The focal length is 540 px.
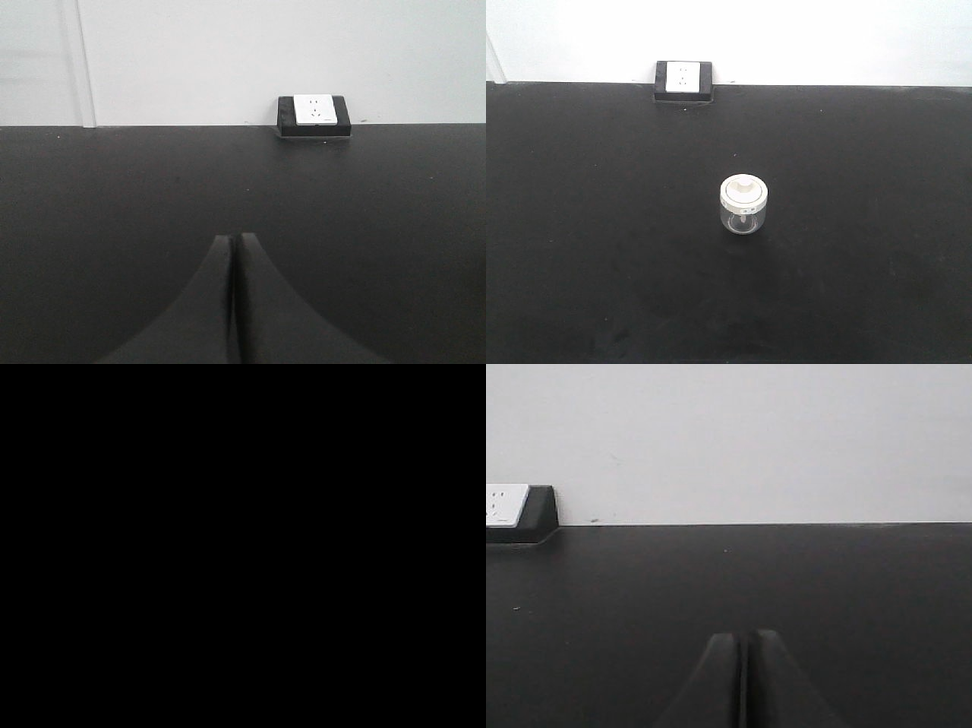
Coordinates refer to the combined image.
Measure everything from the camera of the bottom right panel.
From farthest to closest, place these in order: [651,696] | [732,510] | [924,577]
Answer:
[732,510]
[924,577]
[651,696]

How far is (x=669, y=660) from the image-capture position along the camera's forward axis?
49.7 centimetres

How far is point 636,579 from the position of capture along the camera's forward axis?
0.676 metres

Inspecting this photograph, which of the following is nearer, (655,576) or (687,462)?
(655,576)

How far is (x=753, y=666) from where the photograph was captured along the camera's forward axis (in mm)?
103

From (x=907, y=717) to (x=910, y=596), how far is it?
225 mm

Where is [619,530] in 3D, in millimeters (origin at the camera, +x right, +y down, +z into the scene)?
(-174, -24, 871)

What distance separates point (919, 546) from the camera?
0.769 metres

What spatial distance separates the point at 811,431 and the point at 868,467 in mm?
106

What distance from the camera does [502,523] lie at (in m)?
0.821

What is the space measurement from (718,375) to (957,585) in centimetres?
44.5

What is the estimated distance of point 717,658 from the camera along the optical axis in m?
0.106

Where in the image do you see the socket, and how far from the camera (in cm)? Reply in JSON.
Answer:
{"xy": [496, 512], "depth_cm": 83.6}

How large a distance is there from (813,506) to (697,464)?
198 mm

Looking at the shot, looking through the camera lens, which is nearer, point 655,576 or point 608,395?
point 655,576

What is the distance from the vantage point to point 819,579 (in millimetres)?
666

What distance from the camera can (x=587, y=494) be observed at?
889 mm

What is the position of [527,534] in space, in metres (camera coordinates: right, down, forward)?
(-0.297, -0.018, 0.818)
